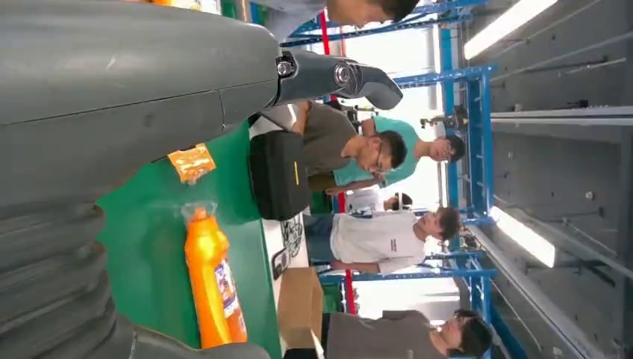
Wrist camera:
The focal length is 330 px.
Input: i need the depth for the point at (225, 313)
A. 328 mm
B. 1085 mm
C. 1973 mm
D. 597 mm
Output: D.
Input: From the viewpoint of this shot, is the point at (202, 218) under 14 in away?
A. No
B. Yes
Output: A.
